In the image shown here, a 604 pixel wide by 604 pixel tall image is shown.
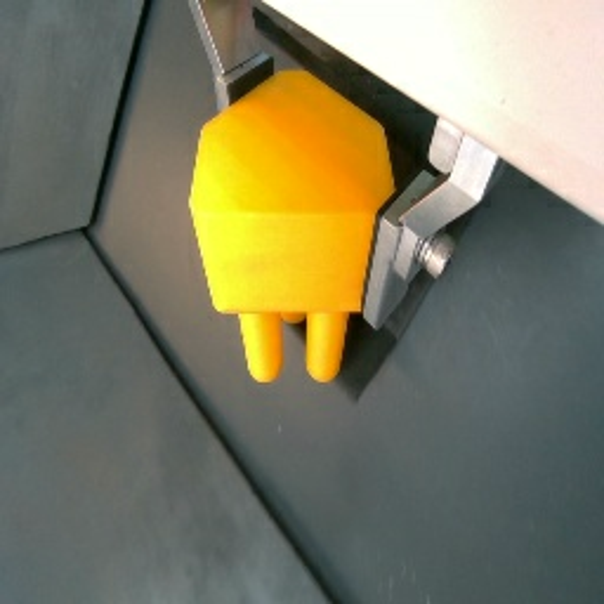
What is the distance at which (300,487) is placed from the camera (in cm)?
28.0

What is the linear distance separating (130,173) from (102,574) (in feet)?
0.832

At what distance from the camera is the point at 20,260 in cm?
37.5

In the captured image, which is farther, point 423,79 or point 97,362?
point 97,362

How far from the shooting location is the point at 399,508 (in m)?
0.242

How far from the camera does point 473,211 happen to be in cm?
20.0

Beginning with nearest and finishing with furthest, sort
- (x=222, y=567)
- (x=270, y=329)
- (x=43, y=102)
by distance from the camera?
(x=270, y=329)
(x=222, y=567)
(x=43, y=102)

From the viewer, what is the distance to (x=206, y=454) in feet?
0.991

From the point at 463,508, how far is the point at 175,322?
25.0 cm

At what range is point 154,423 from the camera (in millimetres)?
312

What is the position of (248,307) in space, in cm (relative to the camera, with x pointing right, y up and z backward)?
(-1.8, -0.2, -14.2)

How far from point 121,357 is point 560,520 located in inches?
13.18

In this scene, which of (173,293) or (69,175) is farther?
(69,175)

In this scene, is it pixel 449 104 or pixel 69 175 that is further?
pixel 69 175

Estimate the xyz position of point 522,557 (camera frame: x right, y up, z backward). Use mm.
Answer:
(129, -109, -207)

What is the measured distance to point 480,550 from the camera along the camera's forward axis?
218mm

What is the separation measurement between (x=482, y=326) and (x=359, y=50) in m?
0.165

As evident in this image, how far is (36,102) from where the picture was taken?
0.324 metres

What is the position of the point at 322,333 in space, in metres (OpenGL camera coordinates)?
(0.012, -0.011, -0.166)

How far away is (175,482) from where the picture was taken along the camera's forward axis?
295 millimetres

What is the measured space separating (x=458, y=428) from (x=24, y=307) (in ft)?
1.278

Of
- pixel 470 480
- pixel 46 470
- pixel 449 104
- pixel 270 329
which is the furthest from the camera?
pixel 46 470

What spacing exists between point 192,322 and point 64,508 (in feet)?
0.485
